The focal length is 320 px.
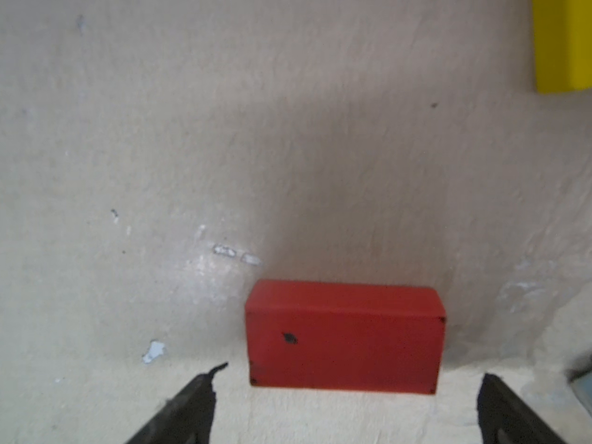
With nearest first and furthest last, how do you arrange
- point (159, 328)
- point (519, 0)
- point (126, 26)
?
point (519, 0) → point (126, 26) → point (159, 328)

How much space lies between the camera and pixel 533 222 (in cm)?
8.9

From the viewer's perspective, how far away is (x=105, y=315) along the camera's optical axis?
12.4 cm

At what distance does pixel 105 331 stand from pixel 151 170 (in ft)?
0.197

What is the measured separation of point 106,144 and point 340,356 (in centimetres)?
9.2

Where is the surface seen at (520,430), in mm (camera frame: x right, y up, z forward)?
(52, -45, 67)

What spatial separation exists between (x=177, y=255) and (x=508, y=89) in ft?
0.367

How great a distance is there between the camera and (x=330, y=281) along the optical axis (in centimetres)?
10.7

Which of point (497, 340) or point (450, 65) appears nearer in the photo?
point (450, 65)

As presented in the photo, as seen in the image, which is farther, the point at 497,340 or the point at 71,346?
the point at 71,346

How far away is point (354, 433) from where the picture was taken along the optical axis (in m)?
0.125

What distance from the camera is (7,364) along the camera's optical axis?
13.8cm

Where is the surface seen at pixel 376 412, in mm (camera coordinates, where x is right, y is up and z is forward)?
(32, -69, 120)

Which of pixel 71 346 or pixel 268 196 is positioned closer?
pixel 268 196

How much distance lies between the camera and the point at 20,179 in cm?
11.3

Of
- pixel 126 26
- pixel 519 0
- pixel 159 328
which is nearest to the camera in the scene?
pixel 519 0

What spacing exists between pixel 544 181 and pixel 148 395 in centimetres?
15.7

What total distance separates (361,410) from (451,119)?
104 millimetres

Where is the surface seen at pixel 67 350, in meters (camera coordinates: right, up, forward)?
(-0.081, -0.044, 0.132)

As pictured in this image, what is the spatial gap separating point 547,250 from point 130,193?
0.133 m

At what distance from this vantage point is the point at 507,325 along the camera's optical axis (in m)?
0.101

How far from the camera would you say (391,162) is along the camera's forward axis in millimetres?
92

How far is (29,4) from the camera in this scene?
0.096 m
